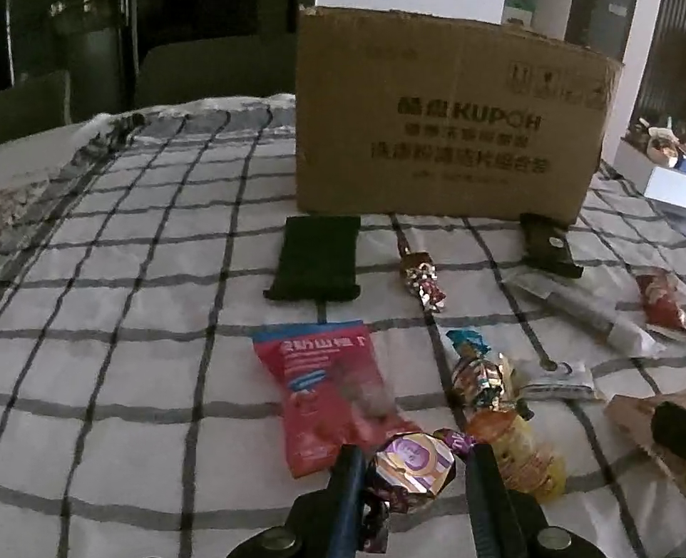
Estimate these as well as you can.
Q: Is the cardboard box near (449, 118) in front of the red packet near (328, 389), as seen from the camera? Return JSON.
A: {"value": false}
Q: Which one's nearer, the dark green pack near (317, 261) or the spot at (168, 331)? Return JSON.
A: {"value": "spot at (168, 331)"}
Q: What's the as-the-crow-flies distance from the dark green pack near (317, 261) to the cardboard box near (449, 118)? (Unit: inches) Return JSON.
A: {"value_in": 5.2}
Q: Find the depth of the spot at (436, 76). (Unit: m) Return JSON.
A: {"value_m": 0.264}
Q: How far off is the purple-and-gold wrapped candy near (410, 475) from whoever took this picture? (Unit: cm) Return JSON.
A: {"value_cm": 10.0}
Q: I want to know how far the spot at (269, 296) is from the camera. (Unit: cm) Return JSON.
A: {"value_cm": 24.6}
